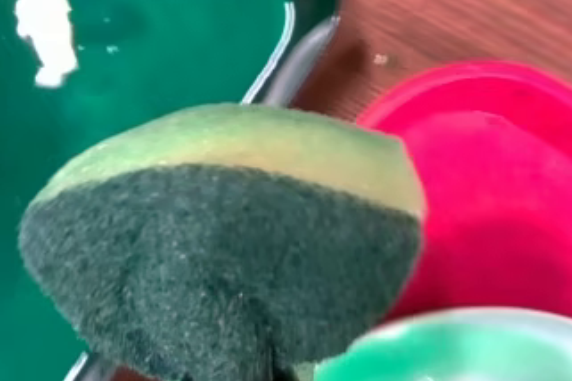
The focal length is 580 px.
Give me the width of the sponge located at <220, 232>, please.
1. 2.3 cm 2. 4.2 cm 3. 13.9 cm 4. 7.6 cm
2
